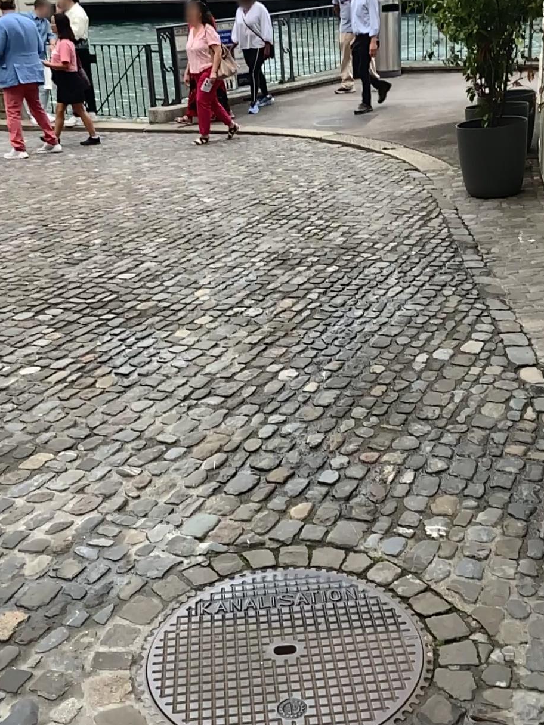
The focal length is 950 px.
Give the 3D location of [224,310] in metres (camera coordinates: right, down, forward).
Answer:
(-0.25, -0.27, 4.98)

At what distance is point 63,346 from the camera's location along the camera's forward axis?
4563 millimetres

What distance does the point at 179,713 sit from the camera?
7.31ft

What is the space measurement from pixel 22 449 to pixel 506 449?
5.78 ft

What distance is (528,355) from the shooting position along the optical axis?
419 centimetres

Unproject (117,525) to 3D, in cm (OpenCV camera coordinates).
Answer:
(-48, 51, 303)

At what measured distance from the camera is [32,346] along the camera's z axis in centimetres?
458

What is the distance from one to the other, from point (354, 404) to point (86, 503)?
118cm

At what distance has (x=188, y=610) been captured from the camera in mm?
2601

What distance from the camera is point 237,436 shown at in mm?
3610

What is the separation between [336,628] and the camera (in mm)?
2499

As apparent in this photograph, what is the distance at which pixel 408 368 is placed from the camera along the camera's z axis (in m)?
4.15

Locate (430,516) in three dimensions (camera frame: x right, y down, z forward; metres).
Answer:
(0.50, 0.48, 2.99)

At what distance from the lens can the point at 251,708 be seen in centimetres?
223
